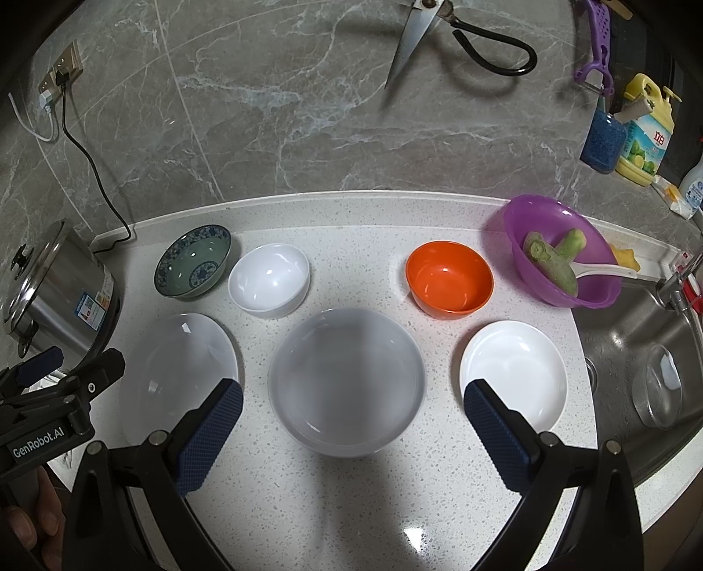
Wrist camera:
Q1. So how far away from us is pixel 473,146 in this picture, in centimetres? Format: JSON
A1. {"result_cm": 29.3}

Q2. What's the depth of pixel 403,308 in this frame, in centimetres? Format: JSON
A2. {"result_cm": 32.2}

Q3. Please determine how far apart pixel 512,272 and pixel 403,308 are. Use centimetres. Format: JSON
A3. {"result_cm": 18.1}

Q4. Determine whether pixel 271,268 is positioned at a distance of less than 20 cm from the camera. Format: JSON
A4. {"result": false}

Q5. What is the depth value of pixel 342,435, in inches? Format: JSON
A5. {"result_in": 9.6}

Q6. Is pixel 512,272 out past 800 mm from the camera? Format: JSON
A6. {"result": false}

